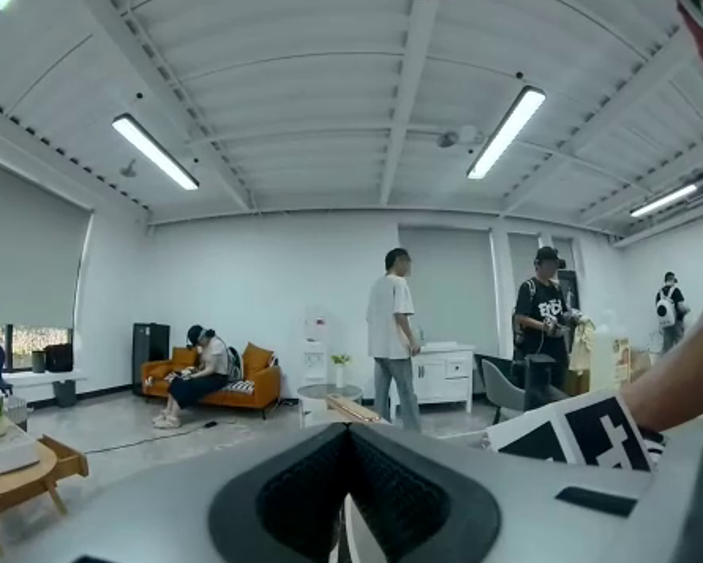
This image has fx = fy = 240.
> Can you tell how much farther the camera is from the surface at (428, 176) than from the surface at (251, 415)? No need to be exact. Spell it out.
Fifty-one centimetres
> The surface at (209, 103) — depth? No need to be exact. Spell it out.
One hundred sixty-one centimetres
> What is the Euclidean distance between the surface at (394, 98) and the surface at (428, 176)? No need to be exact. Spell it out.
One hundred twenty-three centimetres
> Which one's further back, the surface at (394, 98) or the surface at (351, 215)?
The surface at (351, 215)
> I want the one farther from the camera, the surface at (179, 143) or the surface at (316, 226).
The surface at (316, 226)
